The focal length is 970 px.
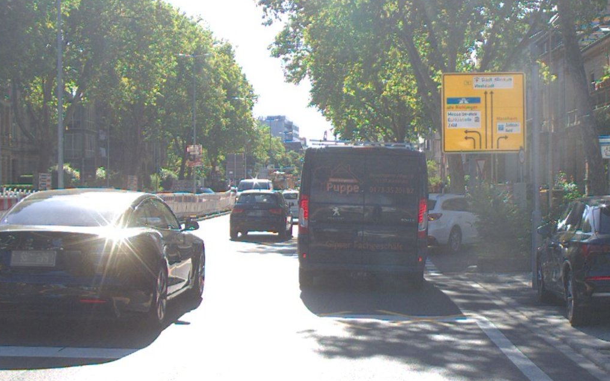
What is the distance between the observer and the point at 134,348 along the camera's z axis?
9256mm

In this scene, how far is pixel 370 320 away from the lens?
1145 cm

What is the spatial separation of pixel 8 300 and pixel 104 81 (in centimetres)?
6196

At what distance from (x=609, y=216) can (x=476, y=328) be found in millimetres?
1887

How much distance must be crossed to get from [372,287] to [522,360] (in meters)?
7.04

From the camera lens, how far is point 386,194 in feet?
48.0

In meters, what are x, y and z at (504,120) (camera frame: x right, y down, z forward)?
(8.03, -2.67, 38.59)

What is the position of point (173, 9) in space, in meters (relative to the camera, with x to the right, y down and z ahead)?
(-10.02, -13.21, 75.50)

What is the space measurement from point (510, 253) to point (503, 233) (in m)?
0.95

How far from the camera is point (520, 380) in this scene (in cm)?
777

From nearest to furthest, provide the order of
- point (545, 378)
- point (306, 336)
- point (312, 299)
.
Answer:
point (545, 378)
point (306, 336)
point (312, 299)

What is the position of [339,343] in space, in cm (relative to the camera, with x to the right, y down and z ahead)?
(35, 147, 976)

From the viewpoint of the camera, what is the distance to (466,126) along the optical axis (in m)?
38.9

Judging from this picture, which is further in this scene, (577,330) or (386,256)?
(386,256)

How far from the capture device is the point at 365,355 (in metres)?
9.03

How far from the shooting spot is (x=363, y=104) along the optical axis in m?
77.0

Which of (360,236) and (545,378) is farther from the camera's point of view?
(360,236)

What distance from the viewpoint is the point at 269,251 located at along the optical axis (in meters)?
23.8

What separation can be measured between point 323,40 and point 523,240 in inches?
938

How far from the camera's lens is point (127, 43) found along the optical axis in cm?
7323

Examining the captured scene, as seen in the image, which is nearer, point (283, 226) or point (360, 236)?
point (360, 236)

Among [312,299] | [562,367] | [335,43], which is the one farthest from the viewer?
[335,43]

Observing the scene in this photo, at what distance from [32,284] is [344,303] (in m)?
5.01
